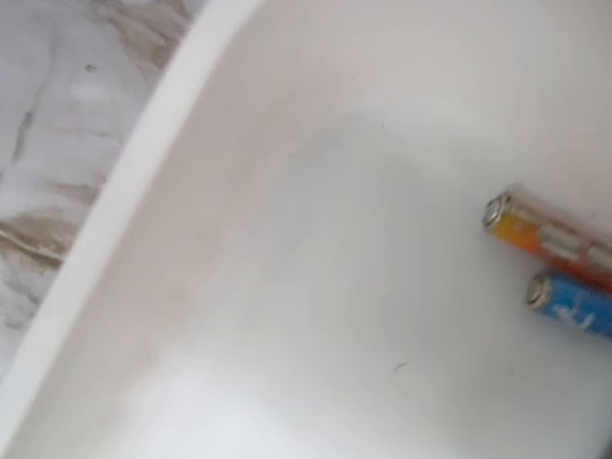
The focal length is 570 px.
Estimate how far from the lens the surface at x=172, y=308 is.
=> The depth is 15.0 cm.
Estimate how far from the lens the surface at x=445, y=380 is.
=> The depth is 15.2 cm.
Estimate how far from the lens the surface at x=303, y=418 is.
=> The depth is 14.9 cm.
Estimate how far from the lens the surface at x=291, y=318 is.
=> The depth is 15.0 cm.
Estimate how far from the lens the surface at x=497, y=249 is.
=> The depth is 15.4 cm.
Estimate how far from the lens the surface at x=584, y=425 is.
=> The depth is 15.4 cm.
